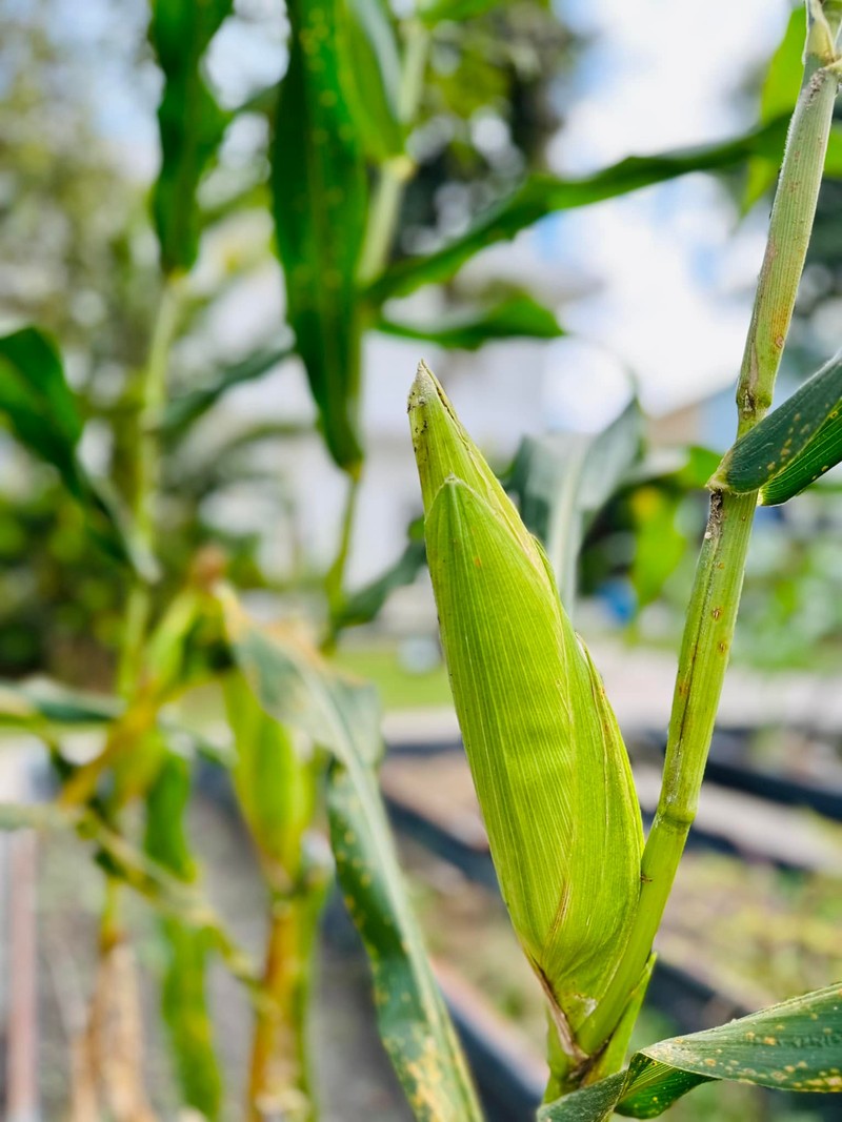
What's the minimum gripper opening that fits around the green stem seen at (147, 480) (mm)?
16 millimeters.
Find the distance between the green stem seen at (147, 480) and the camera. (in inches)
35.0 inches.
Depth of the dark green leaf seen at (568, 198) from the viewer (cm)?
69.1 centimeters.
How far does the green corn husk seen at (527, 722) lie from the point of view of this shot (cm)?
39.6 centimeters.
